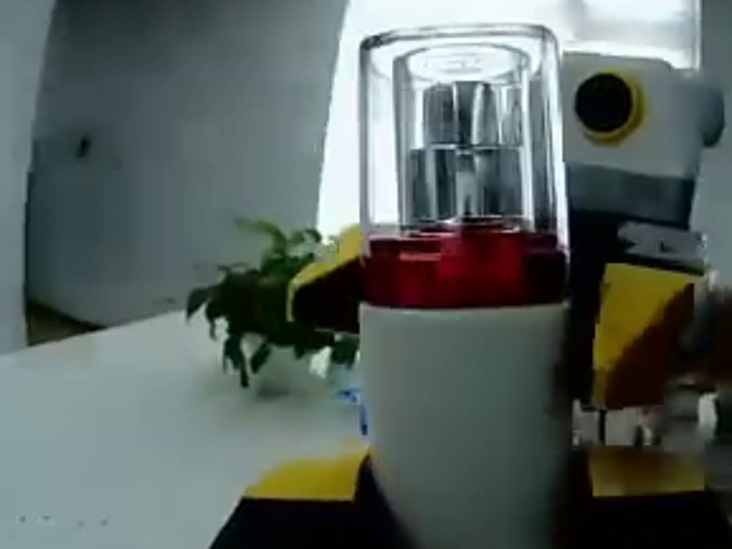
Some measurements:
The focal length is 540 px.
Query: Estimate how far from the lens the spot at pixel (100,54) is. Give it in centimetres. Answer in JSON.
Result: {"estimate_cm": 317}
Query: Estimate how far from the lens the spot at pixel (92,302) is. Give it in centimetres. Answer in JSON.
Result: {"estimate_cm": 329}
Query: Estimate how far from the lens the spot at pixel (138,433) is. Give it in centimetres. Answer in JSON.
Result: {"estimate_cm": 86}
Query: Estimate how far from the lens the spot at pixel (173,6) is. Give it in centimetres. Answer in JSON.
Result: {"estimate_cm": 295}
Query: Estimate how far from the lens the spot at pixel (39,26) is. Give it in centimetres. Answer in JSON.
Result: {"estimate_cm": 250}
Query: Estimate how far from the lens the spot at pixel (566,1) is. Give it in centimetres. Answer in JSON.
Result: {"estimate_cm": 220}
